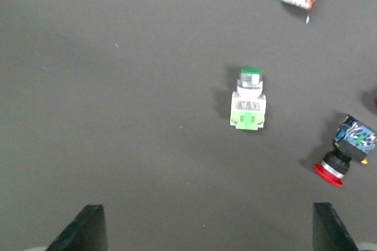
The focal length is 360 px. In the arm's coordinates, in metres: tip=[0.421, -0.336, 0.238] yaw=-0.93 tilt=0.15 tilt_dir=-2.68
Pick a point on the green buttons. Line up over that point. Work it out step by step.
Green buttons: at (248, 99)
Spot straight below the gripper: (228, 96)
Error right in the image ≈ 0.022 m
Error up in the image ≈ 0.005 m
Image right, in the arm's axes = (cos(yaw), sin(yaw)) = (cos(-0.93), sin(-0.93)) = (0.598, -0.802)
Image up, in the arm's axes = (-sin(yaw), cos(yaw)) = (0.802, 0.598)
Move = error right × image right + error up × image up = 0.022 × (0.598, -0.802) + 0.005 × (0.802, 0.598) = (0.017, -0.015) m
Target = tip + move = (0.421, -0.336) + (0.017, -0.015) = (0.438, -0.351) m
Length of the move = √(0.017² + (-0.015)²) = 0.023 m
Lined up to begin with (within 0.02 m)? 0.023 ≥ 0.02, so no
